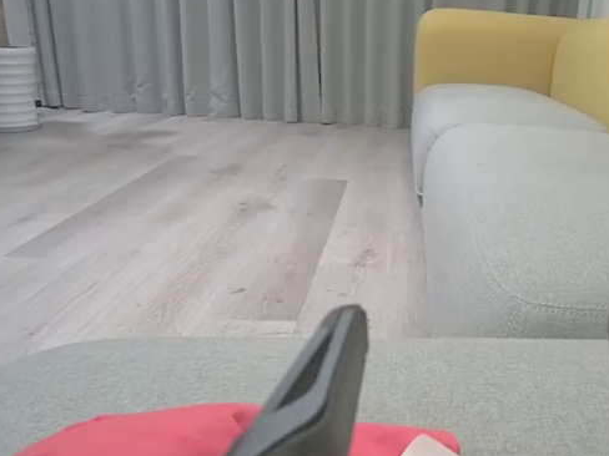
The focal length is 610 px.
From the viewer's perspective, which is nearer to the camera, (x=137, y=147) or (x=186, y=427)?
(x=186, y=427)

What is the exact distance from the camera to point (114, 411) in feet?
1.178

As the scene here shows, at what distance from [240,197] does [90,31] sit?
6.858 ft

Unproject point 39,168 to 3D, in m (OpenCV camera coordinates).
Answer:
(-0.921, -0.205, 2.568)

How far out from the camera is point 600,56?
1930 millimetres

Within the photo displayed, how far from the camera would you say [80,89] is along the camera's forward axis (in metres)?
3.913

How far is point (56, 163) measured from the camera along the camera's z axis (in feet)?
8.707

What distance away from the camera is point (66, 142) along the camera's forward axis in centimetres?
303.7

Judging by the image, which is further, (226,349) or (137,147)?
(137,147)

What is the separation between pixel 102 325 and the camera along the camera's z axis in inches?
51.23

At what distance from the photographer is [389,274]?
1497 millimetres

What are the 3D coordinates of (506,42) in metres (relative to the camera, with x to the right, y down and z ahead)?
(0.879, -0.833, 2.643)

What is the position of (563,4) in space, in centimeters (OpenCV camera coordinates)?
(147.6, -132.5, 338.4)

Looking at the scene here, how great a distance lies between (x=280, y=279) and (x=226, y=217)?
0.523m

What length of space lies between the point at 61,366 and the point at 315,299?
0.967 metres

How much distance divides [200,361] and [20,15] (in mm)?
3819

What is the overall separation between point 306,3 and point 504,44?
1.342m

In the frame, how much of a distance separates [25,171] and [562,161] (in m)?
2.045

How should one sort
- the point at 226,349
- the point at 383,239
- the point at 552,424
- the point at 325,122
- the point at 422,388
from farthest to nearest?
the point at 325,122 → the point at 383,239 → the point at 226,349 → the point at 422,388 → the point at 552,424

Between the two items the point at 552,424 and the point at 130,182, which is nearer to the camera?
the point at 552,424

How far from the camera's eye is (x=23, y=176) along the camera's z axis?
245.2 cm

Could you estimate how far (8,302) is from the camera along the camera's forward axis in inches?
56.31

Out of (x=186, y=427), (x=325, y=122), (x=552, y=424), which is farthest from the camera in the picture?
(x=325, y=122)
